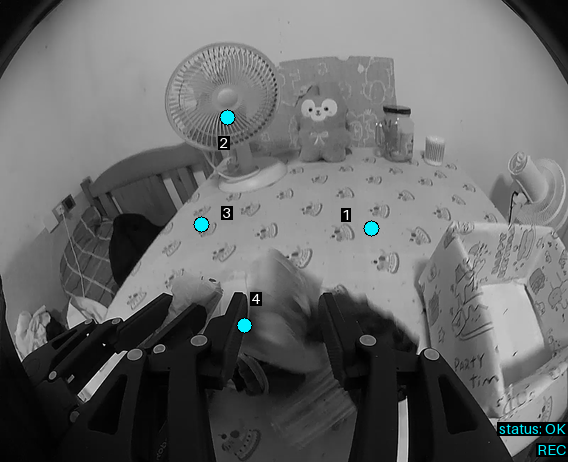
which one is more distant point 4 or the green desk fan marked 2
green desk fan marked 2

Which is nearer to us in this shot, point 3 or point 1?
point 1

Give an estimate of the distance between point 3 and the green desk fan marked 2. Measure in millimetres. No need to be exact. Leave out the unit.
207

